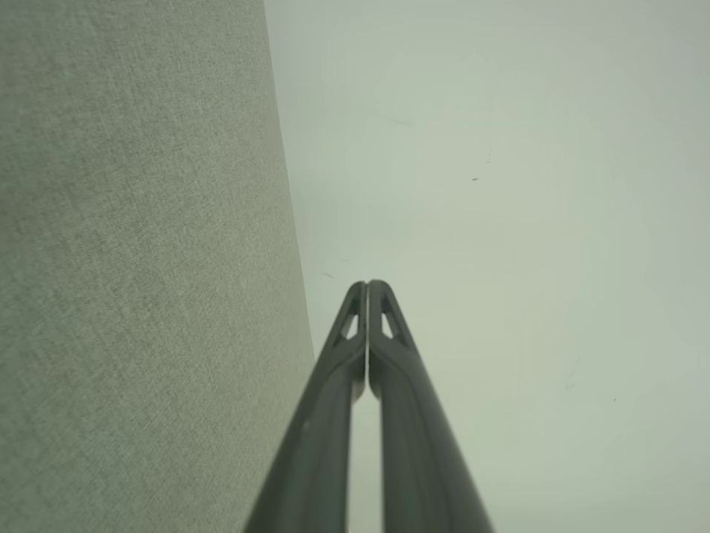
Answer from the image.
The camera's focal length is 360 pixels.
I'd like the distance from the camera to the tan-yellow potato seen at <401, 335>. I can't see the tan-yellow potato here.
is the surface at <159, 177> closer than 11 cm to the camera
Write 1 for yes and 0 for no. 0
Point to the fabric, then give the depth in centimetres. <74, 259>, 15.0 cm
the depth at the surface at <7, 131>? 12.5 cm
